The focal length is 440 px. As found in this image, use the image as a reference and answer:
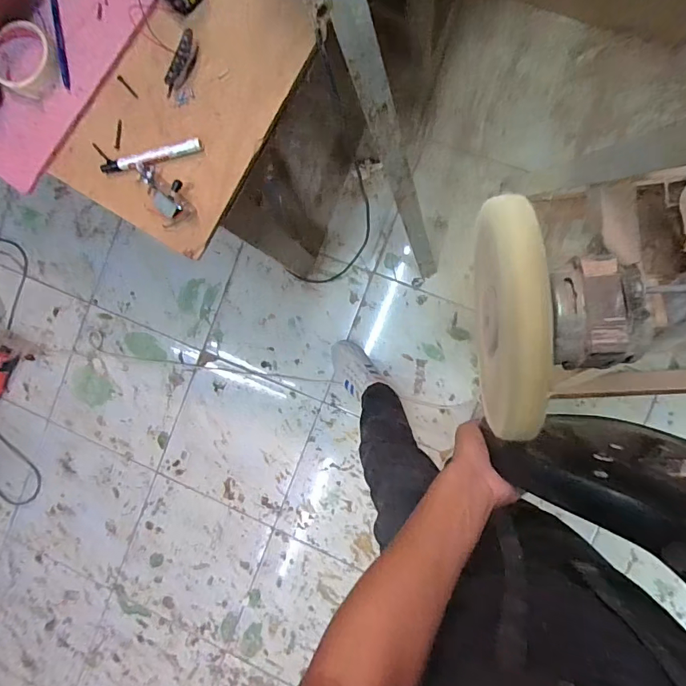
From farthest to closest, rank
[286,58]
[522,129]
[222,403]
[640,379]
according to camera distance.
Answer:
[222,403], [522,129], [640,379], [286,58]

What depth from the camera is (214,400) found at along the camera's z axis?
4.322 feet

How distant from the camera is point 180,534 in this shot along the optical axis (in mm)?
1333

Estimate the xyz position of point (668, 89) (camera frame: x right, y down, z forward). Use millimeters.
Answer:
(843, -659, 1131)

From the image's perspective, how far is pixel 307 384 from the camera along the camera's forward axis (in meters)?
1.282

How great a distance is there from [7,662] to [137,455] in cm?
79.7

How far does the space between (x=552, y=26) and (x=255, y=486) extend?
1.503 meters

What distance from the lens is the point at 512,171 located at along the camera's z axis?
1.157 m

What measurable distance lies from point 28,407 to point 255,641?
0.992m

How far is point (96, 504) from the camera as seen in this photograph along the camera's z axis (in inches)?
53.96

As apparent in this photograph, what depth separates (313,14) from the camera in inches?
20.70

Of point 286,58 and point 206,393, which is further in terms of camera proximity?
point 206,393

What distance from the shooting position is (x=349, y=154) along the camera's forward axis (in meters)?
1.264

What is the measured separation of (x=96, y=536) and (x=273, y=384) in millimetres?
727

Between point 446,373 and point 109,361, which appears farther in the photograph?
point 109,361

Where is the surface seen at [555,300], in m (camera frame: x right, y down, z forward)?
(0.220, -0.044, 0.459)

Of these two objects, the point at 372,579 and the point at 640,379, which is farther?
the point at 640,379

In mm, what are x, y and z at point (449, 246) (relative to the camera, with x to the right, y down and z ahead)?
(296, -268, 1225)

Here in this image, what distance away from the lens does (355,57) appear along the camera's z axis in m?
0.544

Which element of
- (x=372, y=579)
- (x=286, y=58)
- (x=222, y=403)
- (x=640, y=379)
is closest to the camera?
(x=372, y=579)

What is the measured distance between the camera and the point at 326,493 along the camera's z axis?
1285 millimetres

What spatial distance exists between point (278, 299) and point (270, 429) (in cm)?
37.8

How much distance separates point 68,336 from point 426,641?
53.29 inches
